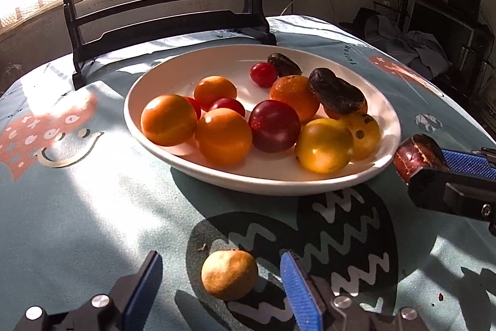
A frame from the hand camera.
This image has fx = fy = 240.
the orange fruit at (169, 119) width, estimated: 3.8 centimetres
spatial distance the white plate at (274, 169) to the orange fruit at (169, 119): 8.0 centimetres
